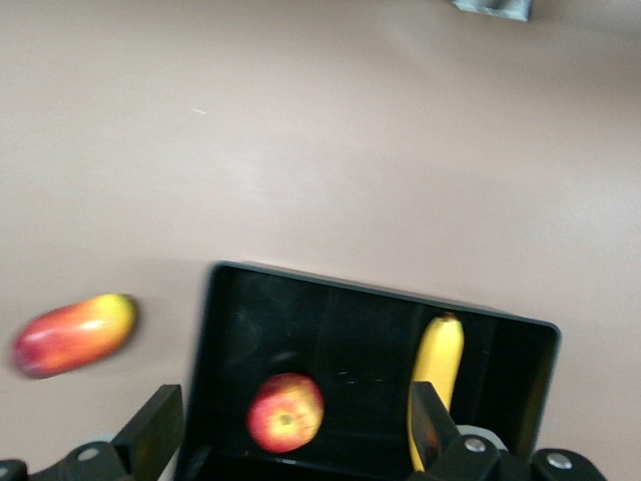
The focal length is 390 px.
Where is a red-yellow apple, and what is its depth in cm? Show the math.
Position in the image: (285, 411)
Edges: (254, 397), (318, 429)
Apparent span = √((318 − 254)² + (429 − 397)²) = 72 px
Real span ≈ 7.1 cm
Depth = focal length × real span ÷ apparent span = 390 × 7.1 ÷ 72 = 38.5 cm
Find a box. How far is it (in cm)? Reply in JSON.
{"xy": [381, 293], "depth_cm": 36.9}
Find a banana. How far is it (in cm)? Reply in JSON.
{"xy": [439, 365], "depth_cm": 39.6}
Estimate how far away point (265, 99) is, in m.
0.422
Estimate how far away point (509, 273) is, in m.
0.446
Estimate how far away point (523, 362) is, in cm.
39.1
